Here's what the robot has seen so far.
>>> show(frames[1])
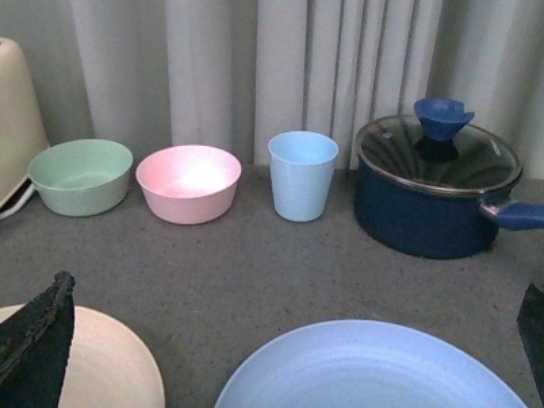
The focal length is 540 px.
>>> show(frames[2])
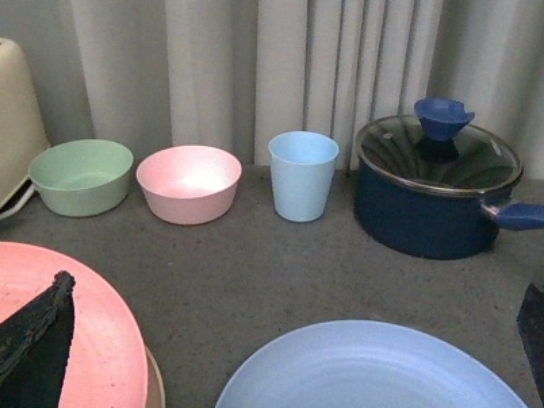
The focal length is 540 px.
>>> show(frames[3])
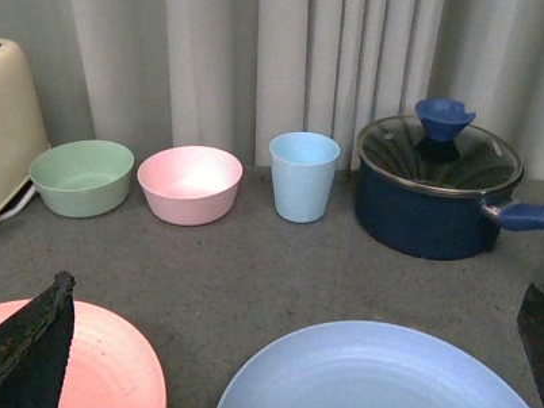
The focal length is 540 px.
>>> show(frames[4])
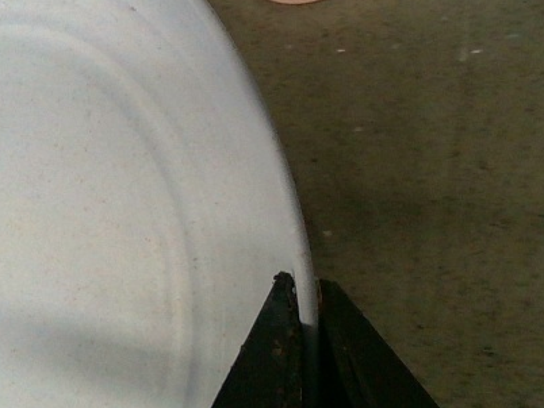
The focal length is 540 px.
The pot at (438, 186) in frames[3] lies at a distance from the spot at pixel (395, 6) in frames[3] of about 0.215 meters.
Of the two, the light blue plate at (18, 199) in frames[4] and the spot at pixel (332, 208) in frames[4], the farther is the spot at pixel (332, 208) in frames[4].
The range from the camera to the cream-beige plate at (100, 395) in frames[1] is 0.389 meters.
